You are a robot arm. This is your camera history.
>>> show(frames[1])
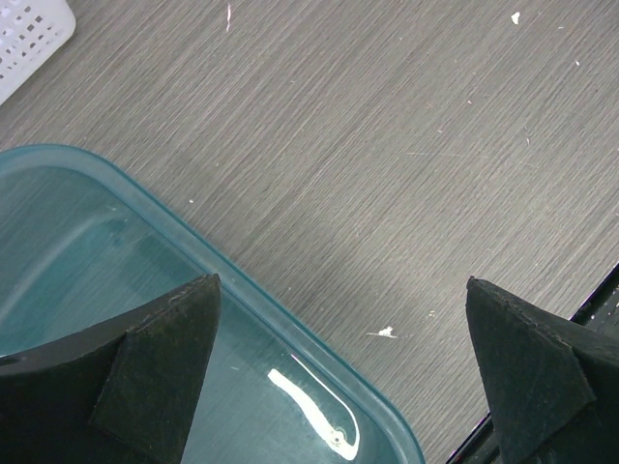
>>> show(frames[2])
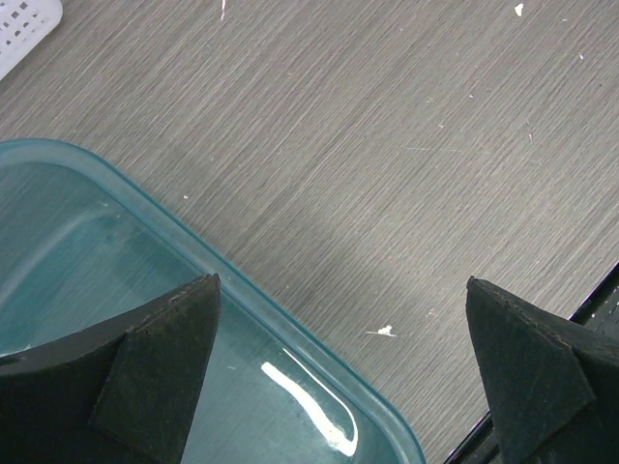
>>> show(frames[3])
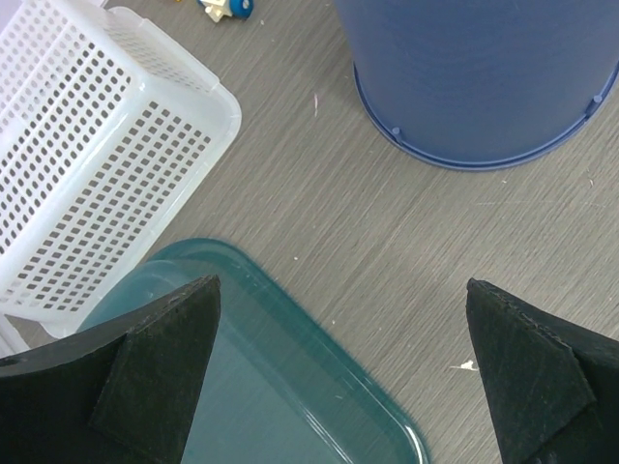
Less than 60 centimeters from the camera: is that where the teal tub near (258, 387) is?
yes
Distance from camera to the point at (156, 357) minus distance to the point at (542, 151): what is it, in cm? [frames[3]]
roughly -24.0 centimeters
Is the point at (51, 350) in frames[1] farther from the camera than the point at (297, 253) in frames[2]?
no
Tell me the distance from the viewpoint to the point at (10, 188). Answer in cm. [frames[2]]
roughly 29.0 centimeters
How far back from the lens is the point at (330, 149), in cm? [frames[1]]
roughly 33.9 centimeters
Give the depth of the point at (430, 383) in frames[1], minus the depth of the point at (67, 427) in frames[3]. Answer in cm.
24.0 centimeters
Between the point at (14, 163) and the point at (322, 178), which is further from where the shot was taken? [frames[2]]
the point at (322, 178)
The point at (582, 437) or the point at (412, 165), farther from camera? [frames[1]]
the point at (412, 165)
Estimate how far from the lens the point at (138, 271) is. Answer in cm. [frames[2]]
roughly 34.0 centimeters
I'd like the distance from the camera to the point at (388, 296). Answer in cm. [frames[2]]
roughly 31.7 centimeters
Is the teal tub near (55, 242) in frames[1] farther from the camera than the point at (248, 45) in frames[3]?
no
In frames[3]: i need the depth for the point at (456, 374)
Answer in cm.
roughly 35.3 centimeters
